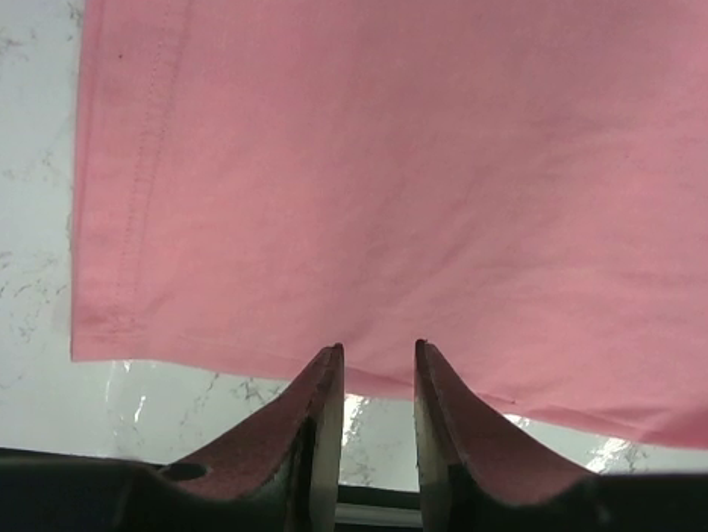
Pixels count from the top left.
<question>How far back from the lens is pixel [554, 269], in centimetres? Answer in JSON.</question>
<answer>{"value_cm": 24.5}</answer>
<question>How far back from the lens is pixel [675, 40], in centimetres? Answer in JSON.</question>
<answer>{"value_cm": 19.8}</answer>
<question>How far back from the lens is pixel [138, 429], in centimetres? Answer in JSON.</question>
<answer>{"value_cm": 27.6}</answer>
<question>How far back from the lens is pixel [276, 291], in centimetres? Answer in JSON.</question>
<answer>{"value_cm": 24.0}</answer>
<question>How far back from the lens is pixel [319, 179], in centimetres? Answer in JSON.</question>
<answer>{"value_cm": 21.6}</answer>
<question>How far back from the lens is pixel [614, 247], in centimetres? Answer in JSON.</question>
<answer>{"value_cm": 24.2}</answer>
